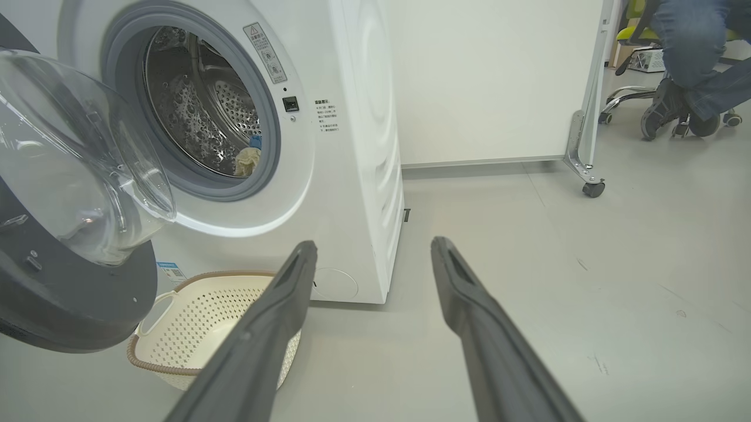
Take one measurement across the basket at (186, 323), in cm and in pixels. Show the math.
Physical size: about 22.2 cm
Edge pixels: (150, 370), (228, 271)
Apparent size = sqrt((228 - 150)^2 + (370 - 271)^2) = 126 px
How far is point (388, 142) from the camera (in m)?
0.661
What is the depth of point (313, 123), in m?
0.423
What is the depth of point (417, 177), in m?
1.184
